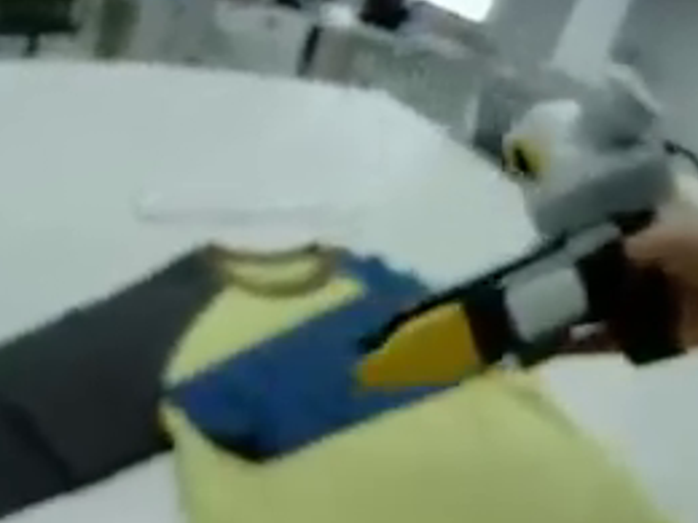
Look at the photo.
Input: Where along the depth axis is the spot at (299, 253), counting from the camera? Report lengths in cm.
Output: 56.6 cm.
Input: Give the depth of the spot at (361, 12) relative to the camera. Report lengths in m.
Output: 3.037 m.
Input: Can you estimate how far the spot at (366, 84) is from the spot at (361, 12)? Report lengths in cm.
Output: 85.4 cm.
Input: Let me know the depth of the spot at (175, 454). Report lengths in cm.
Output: 32.1 cm.
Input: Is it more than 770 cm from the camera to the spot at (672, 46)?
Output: Nope.
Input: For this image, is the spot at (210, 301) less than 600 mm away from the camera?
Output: Yep.
